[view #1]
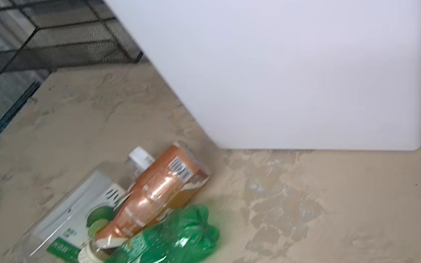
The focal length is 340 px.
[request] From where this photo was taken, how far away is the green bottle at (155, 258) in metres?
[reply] 0.36 m
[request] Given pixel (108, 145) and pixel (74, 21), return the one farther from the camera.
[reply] pixel (74, 21)
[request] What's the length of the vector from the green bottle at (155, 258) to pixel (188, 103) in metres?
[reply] 0.16 m
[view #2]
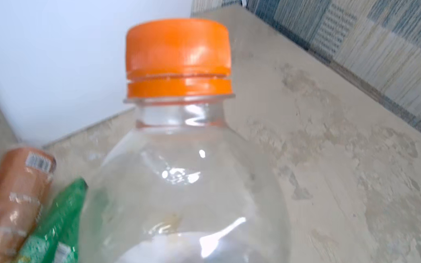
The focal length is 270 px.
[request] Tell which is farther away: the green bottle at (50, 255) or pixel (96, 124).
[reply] pixel (96, 124)
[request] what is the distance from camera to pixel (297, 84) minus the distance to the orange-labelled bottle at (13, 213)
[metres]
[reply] 0.33 m
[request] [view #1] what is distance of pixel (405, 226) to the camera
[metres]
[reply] 0.30 m
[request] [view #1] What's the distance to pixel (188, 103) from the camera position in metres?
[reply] 0.42 m
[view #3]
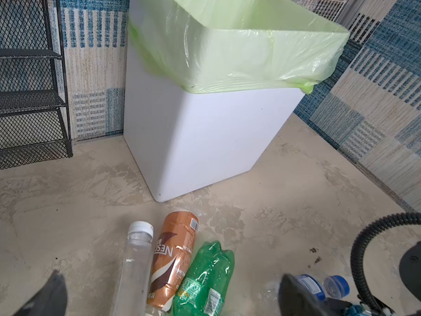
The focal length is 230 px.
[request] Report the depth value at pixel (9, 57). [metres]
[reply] 0.31 m
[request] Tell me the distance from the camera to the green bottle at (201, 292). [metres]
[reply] 0.35 m
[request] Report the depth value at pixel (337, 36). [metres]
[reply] 0.37 m
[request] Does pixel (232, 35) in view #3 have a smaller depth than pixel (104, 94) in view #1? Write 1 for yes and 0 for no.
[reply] 1
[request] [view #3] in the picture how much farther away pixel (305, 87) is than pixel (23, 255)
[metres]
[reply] 0.12 m
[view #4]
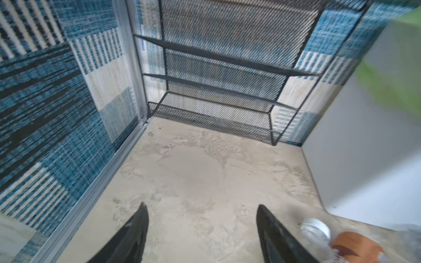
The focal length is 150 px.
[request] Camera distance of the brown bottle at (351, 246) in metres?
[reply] 0.24 m
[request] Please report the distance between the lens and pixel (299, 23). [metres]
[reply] 0.31 m
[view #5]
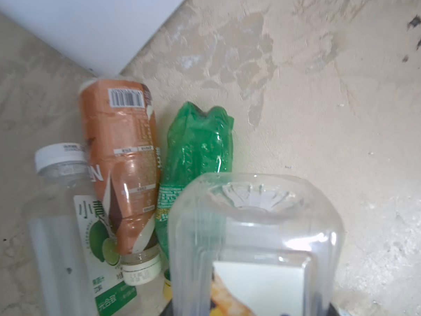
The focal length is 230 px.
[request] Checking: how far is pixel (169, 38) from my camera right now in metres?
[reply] 0.27 m
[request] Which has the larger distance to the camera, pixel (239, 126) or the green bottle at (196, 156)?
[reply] pixel (239, 126)
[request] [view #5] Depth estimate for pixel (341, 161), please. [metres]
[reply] 0.21 m
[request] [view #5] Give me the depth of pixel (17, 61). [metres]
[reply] 0.31 m
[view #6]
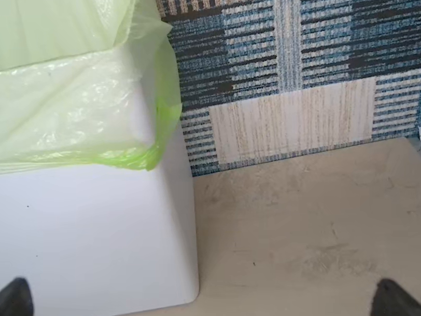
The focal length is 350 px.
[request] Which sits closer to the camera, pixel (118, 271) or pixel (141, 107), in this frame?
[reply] pixel (141, 107)
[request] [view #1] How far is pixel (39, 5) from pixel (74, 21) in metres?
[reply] 0.07 m
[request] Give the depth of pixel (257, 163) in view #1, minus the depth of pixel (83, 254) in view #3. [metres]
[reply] 0.09 m
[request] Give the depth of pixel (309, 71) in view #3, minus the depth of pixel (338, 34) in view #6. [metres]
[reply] -0.08 m
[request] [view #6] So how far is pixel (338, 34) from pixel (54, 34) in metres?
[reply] 0.37 m
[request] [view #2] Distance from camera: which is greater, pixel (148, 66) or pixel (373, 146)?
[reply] pixel (373, 146)
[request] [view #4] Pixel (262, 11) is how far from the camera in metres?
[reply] 0.31 m
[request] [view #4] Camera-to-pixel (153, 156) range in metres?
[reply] 0.39 m
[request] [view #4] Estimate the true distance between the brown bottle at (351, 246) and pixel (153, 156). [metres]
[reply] 0.42 m
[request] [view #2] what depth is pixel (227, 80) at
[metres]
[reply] 0.08 m
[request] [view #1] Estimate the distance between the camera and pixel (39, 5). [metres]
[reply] 0.74 m
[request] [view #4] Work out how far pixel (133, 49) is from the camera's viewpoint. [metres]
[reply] 0.40 m
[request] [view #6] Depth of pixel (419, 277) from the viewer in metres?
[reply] 0.42 m
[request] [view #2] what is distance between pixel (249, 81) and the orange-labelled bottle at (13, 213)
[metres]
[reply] 0.44 m
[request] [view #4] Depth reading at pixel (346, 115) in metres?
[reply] 0.32 m
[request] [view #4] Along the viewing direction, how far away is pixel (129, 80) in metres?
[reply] 0.44 m
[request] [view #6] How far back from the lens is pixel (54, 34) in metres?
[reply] 0.41 m
